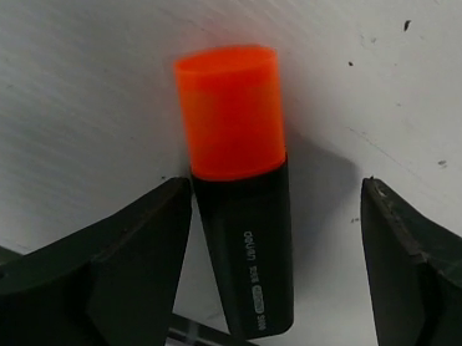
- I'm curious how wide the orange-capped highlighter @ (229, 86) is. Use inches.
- about 1.0 inches
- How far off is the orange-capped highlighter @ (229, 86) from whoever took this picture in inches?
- about 4.8 inches
